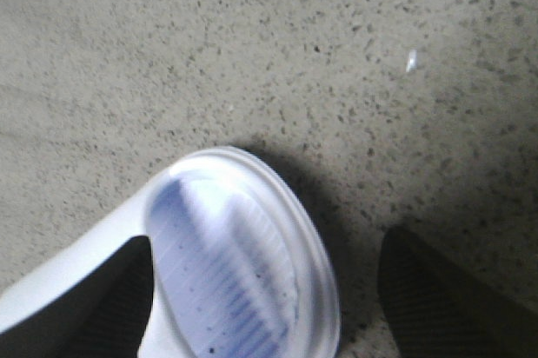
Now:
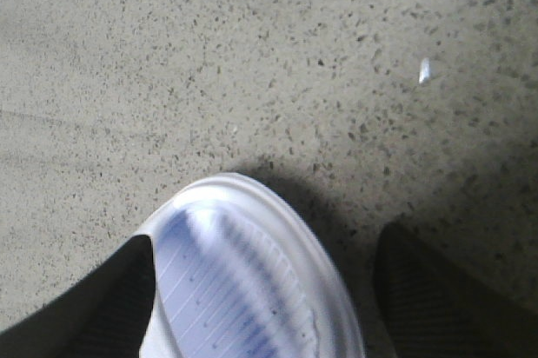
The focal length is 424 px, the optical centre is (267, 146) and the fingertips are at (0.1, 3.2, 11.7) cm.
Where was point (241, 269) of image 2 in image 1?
[229, 236]
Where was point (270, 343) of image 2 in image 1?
[253, 304]
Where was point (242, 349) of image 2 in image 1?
[225, 311]
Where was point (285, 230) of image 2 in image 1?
[276, 201]
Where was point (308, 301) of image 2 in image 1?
[291, 264]
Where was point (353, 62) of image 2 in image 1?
[347, 49]
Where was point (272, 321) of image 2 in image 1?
[256, 284]
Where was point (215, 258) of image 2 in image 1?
[205, 225]
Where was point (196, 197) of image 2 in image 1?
[192, 167]
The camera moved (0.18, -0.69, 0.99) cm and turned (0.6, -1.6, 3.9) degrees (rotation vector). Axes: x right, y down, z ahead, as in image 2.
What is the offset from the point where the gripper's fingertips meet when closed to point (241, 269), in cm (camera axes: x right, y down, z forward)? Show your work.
In image 1: (229, 236)
Lens distortion: small
Corrected for the turn = (229, 236) rotated by (-0.6, 1.6, -3.9) degrees = (247, 242)
Shift in y = 242 - 269 = -27 px
Pixels from centre = 242 - 146 = 96 px
Depth = (focal length * move down - pixels from centre * move ahead) / shift = (424 * (-0.69) - 96 * 0.99) / (-27) = (-292.56 - 95.04) / (-27) = -387.6 / (-27) = 14.4 cm
Right of the camera = (x - centre x) * depth / focal length = (241 - 267) * 14.4 / 424 = -0.9 cm
Down from the camera = (y - centre y) * depth / focal length = (269 - 146) * 14.4 / 424 = 4.2 cm
From the fingertips = (right, down, depth) - fingertips = (-0.9, 4.2, 14.4) - (0.1, 3.2, 11.7) = (-1.0, 1.0, 2.7) cm
Would the fingertips close on that exact spot? no
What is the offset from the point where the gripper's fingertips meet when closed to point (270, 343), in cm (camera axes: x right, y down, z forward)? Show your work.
In image 1: (253, 304)
Lens distortion: small
Corrected for the turn = (253, 304) rotated by (-0.6, 1.6, -3.9) degrees = (276, 309)
Shift in y = 309 - 343 = -34 px
Pixels from centre = 309 - 146 = 163 px
Depth = (focal length * move down - pixels from centre * move ahead) / shift = (424 * (-0.69) - 163 * 0.99) / (-34) = (-292.56 - 161.37) / (-34) = -453.93 / (-34) = 13.4 cm
Right of the camera = (x - centre x) * depth / focal length = (270 - 267) * 13.4 / 424 = 0.1 cm
Down from the camera = (y - centre y) * depth / focal length = (343 - 146) * 13.4 / 424 = 6.2 cm
From the fingertips = (right, down, depth) - fingertips = (0.1, 6.2, 13.4) - (0.1, 3.2, 11.7) = (0.0, 3.0, 1.7) cm
Would the fingertips close on that exact spot? no
